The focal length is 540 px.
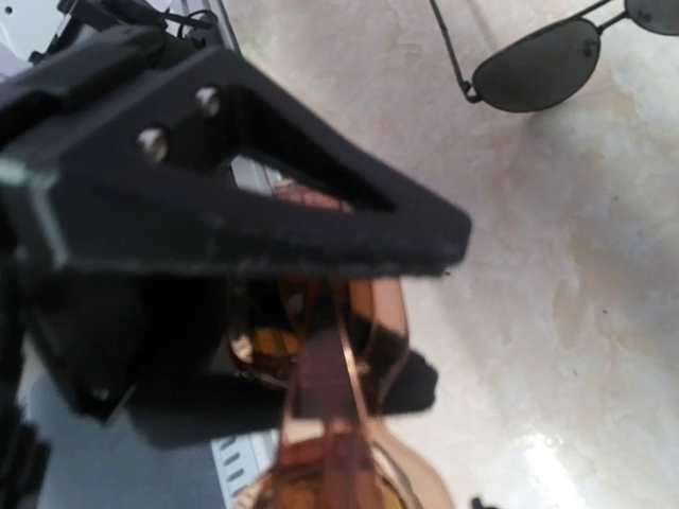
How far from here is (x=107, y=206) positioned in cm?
8.7

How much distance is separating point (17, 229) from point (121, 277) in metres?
0.028

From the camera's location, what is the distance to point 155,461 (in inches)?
15.37

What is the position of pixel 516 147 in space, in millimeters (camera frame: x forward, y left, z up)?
(258, -90, 53)

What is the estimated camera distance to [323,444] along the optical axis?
80 millimetres

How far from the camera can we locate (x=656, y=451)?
183 mm

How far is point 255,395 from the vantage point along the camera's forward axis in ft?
0.433

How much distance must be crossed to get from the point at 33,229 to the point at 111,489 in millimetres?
413

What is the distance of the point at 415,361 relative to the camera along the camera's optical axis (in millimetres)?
137

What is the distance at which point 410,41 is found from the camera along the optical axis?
1.071 ft

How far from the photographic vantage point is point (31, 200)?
0.291 ft

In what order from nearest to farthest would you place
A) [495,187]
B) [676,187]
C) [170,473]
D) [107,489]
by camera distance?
[676,187] → [495,187] → [170,473] → [107,489]

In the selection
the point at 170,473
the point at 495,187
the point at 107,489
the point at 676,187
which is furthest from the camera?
the point at 107,489

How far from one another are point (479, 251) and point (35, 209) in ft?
0.690

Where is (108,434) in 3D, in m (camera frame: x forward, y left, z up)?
(0.448, 0.201, -0.160)

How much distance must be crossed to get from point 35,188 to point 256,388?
0.072 meters

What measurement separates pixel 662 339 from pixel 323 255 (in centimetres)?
16.7

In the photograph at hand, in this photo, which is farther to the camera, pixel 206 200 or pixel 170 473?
pixel 170 473

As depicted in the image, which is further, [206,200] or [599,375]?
[599,375]

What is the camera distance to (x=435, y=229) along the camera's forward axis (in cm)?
10.3

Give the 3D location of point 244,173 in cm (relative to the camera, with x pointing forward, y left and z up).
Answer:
(40.8, 6.9, 6.3)

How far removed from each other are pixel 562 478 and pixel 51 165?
0.215 m

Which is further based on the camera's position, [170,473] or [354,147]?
[170,473]
